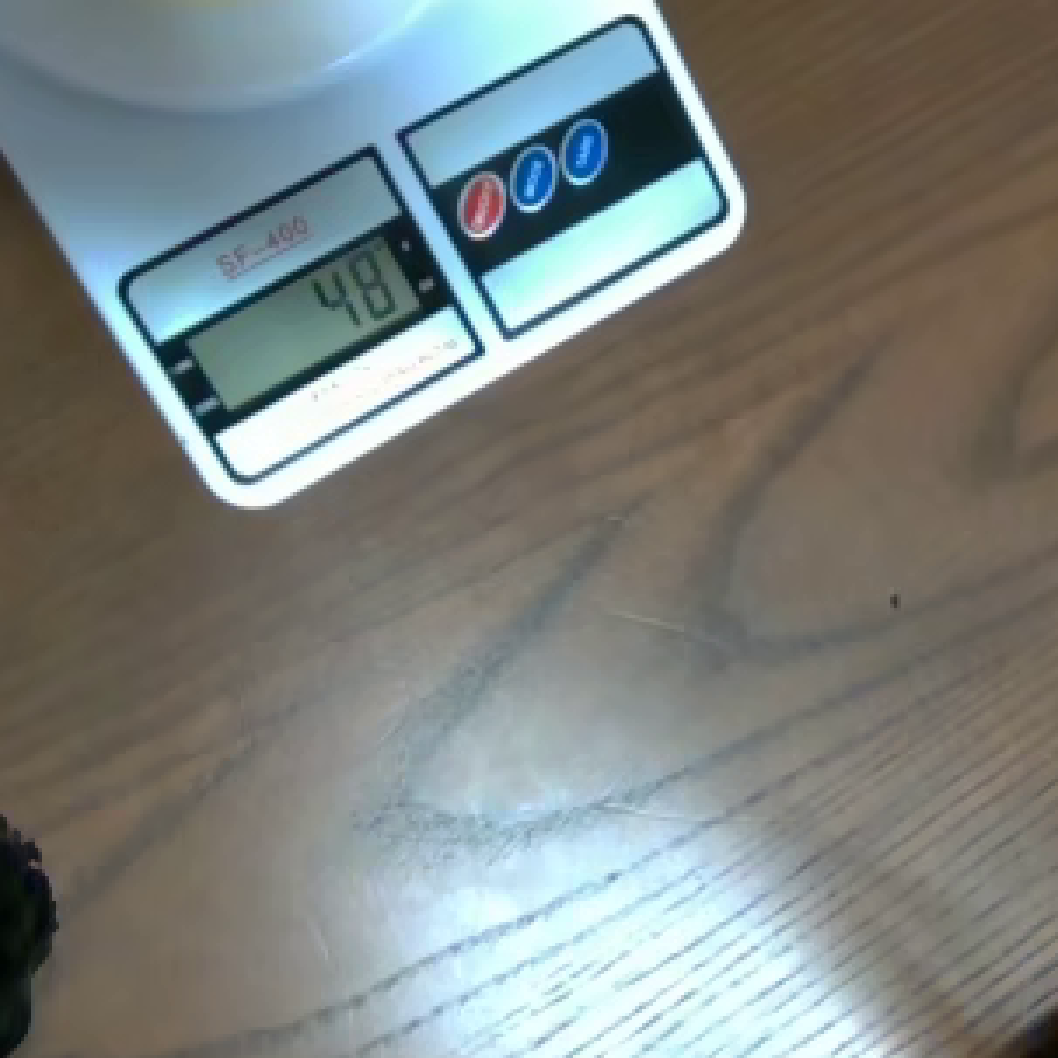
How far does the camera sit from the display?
About 0.271 m.

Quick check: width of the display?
About 0.020 m.

